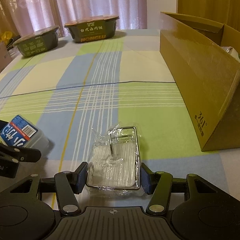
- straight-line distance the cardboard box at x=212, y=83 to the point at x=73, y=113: 21.5 centimeters
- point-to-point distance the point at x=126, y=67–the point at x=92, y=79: 8.7 centimeters
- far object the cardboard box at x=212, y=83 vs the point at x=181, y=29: the point at x=181, y=29
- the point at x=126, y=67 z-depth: 33.8 centimeters
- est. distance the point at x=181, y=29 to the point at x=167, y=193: 24.5 centimeters
